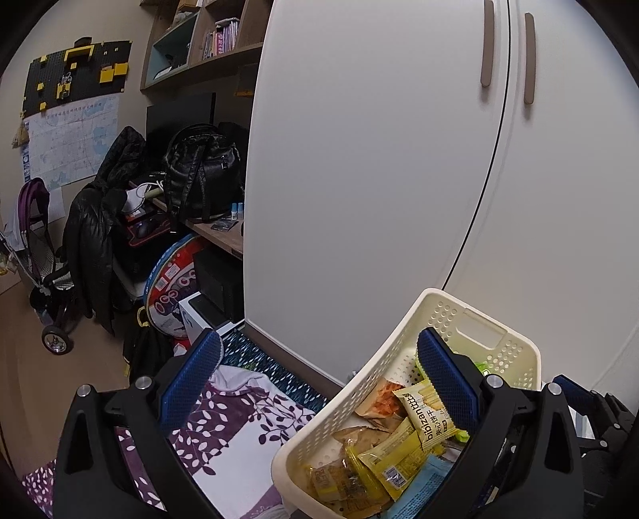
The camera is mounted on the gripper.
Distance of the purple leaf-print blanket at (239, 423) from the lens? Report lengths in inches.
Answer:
20.2 in.
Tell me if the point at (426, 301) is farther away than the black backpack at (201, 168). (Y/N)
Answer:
N.
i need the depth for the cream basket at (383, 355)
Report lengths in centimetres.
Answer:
20.1 cm.
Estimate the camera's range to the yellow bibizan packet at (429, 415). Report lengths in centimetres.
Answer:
17.7 cm.
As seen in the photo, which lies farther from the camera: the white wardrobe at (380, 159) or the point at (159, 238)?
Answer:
The point at (159, 238).
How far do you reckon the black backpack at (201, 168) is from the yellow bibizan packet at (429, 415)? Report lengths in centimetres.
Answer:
81.5 cm.
